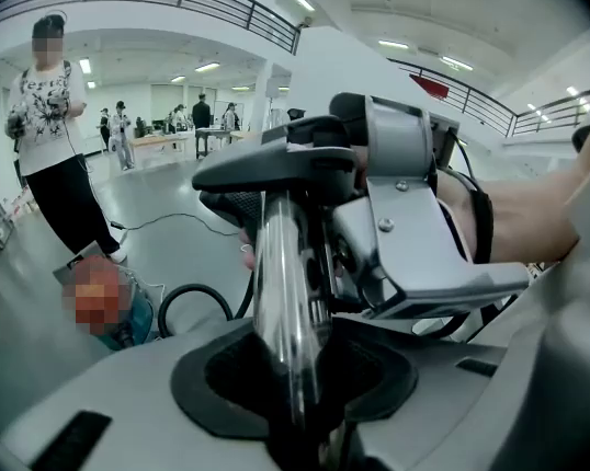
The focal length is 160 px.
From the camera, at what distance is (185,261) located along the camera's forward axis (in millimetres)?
1053

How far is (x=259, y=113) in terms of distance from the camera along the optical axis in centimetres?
336.3

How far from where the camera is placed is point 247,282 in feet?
3.455

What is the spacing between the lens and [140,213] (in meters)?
1.324

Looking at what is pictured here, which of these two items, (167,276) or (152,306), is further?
(167,276)

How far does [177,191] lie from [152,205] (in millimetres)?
408

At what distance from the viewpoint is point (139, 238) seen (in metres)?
1.084

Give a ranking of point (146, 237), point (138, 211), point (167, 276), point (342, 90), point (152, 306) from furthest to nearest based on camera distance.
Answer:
point (342, 90) > point (138, 211) > point (146, 237) > point (167, 276) > point (152, 306)

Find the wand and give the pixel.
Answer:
(282, 289)

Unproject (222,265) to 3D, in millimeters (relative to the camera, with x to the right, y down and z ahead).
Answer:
(-516, 214, 1106)

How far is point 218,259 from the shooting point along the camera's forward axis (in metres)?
1.146

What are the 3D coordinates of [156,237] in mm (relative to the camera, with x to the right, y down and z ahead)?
(-1163, 12, 1146)

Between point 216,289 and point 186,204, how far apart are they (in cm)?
118.3

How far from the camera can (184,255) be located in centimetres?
108.9

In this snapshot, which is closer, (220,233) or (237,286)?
(237,286)

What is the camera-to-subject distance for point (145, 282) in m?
0.827

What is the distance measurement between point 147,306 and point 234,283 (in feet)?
1.720

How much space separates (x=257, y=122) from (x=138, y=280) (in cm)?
406.0
